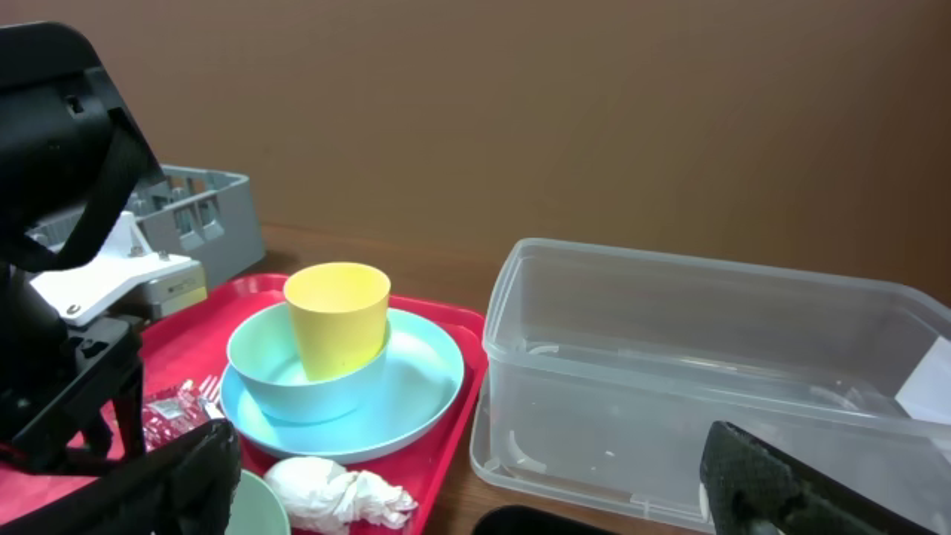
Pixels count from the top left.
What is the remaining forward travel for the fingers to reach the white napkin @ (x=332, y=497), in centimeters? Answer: 11.5 centimeters
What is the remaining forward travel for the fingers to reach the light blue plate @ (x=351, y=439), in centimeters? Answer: 18.2 centimeters
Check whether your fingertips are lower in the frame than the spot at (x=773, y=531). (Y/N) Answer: N
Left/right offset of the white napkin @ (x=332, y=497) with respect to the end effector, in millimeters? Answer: Left 77 millimeters
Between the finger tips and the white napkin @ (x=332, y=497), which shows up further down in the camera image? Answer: The white napkin @ (x=332, y=497)
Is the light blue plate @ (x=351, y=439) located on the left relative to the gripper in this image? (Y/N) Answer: Y
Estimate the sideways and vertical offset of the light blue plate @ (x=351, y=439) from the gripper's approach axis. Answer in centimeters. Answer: Left 8.4 centimeters; down 17.7 centimeters
